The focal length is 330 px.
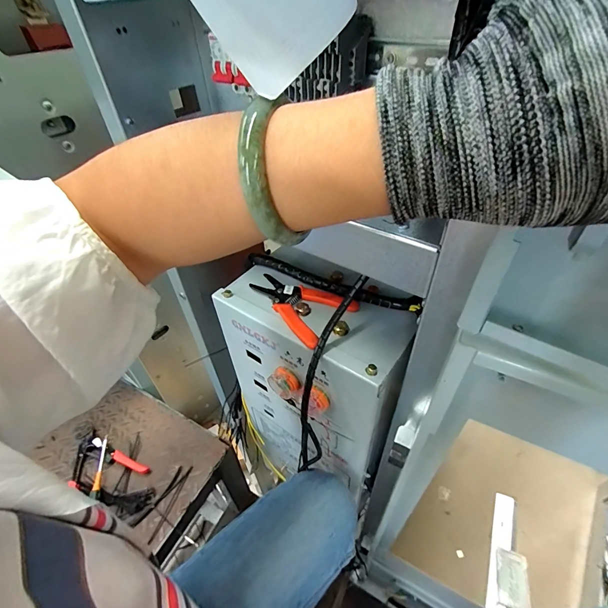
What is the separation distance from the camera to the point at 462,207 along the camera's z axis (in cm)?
12.2

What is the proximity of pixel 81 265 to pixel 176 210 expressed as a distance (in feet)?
0.20

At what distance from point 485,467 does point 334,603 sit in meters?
1.18

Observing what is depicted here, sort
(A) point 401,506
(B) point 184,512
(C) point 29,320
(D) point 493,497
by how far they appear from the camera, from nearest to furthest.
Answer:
(C) point 29,320 → (A) point 401,506 → (B) point 184,512 → (D) point 493,497

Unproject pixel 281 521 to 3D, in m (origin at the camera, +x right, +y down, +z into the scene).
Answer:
(-0.032, 0.304, 0.466)

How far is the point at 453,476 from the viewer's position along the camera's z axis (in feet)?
5.25

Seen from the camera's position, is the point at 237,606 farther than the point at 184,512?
No

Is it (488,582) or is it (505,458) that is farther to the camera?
(505,458)

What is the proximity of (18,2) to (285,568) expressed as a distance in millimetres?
1336

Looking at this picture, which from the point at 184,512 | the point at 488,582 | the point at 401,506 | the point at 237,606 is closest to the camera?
the point at 237,606

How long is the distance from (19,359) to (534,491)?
1.93 m

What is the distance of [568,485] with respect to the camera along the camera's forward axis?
1.48 meters

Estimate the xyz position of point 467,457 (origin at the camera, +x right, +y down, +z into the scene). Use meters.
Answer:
(0.793, 0.744, 1.625)

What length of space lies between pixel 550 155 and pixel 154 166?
170mm

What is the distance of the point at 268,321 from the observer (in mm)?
449

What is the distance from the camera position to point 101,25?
0.38 m

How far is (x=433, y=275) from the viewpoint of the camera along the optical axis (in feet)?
0.92

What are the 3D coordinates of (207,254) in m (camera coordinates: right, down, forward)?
(-0.062, -0.032, 0.214)

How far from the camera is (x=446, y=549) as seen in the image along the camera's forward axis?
1408mm

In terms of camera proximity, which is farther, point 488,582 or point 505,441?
point 505,441

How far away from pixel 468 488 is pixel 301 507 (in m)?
1.44

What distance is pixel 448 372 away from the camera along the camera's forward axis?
0.902ft

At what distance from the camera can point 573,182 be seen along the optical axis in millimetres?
99
